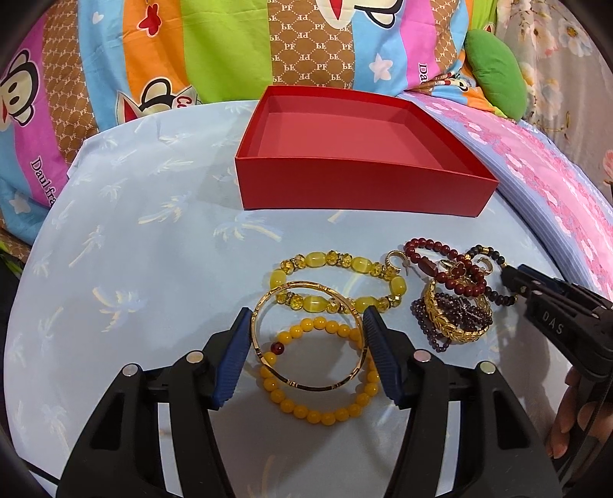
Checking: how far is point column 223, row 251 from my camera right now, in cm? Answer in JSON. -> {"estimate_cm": 16.3}
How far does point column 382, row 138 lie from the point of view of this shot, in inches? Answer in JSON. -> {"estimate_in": 11.6}
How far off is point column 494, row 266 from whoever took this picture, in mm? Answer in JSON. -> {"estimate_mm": 167}
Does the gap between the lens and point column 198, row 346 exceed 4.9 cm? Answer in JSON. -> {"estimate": true}
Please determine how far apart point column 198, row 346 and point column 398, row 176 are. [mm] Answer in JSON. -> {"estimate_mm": 180}
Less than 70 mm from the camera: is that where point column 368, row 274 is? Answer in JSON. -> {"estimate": false}
